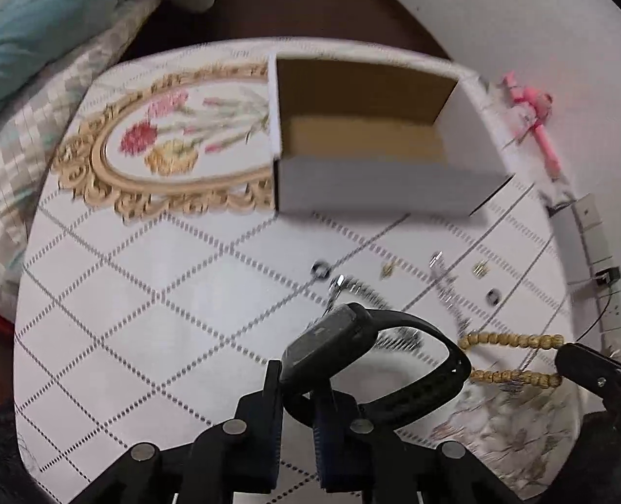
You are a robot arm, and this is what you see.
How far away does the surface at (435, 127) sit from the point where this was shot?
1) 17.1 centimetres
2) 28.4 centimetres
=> 2)
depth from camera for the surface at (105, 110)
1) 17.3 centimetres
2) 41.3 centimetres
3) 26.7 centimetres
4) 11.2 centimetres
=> 3)
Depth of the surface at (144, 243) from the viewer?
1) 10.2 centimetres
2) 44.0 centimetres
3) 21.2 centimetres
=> 3)
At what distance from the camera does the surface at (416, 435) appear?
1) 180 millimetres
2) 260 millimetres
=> 1)
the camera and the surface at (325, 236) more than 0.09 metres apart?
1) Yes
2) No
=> 1)
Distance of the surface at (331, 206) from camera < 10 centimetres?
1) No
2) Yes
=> 1)
